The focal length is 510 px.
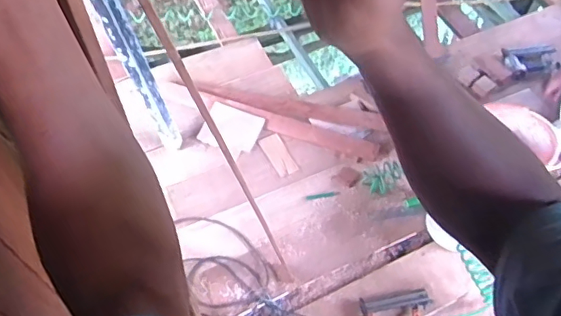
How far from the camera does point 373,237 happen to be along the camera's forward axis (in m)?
1.651

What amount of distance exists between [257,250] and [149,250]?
128.7 cm

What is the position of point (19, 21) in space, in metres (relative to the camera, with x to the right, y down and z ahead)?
(-0.153, -0.080, 0.303)

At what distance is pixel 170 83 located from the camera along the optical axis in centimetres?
209.0

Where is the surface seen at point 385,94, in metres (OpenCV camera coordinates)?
(0.073, -0.044, 0.361)

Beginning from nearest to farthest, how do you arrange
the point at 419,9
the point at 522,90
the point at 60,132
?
the point at 60,132
the point at 522,90
the point at 419,9

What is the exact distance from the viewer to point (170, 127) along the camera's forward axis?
5.741ft

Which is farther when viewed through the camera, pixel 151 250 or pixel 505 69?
pixel 505 69

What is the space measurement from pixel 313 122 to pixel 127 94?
656 millimetres

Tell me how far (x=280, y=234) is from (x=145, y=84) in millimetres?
628

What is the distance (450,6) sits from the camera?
2.268m

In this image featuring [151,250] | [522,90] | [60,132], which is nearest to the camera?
[60,132]

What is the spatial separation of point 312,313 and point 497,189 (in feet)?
3.886

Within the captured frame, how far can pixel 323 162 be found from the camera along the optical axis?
1799 mm

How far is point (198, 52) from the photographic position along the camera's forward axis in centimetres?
218.0

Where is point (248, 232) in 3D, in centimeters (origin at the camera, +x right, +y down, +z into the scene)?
(-10.3, 24.0, 166.1)

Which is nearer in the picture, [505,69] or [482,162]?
[482,162]

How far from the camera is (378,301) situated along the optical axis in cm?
147.0

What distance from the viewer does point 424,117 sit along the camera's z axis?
36.9 centimetres

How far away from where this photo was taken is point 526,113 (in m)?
1.664

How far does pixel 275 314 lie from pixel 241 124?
0.721m

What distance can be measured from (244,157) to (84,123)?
1537 millimetres
